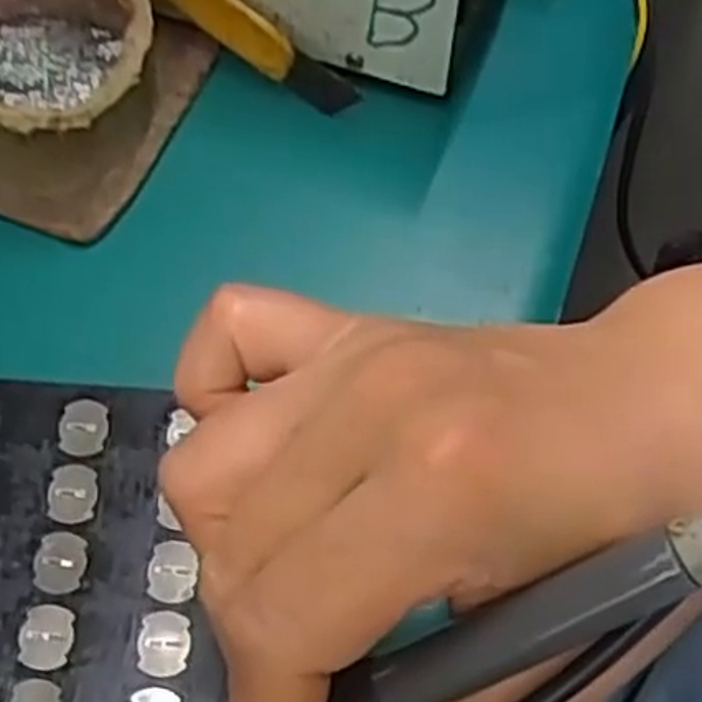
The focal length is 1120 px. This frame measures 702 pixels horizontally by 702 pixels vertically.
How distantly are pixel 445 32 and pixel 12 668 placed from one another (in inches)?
9.54

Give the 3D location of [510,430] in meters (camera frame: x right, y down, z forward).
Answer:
(0.028, 0.014, 0.196)

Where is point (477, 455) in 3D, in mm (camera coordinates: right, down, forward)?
(21, 18, 188)

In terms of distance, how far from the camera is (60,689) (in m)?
0.284

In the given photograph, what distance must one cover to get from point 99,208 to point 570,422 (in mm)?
224

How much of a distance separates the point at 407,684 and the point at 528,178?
23.6cm

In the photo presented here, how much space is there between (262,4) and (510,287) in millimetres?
129

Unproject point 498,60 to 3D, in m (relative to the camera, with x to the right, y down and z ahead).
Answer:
(0.053, -0.103, 0.425)

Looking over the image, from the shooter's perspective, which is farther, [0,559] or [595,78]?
[595,78]

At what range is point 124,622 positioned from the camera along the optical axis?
294 mm

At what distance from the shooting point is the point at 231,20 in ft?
1.318

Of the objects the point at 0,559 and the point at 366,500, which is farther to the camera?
the point at 0,559

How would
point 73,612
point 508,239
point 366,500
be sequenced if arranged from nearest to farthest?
point 366,500 < point 73,612 < point 508,239

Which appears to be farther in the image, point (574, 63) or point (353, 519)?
point (574, 63)

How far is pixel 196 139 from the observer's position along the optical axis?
404mm

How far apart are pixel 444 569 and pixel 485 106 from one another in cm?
25.9

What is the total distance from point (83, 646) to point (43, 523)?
0.038 metres

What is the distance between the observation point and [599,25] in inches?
17.06

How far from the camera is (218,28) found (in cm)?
40.6

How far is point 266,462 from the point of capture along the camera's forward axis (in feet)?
0.719

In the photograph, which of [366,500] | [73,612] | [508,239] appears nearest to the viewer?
[366,500]

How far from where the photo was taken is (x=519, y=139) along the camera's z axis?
0.410 m

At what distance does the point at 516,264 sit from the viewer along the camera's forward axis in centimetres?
38.1
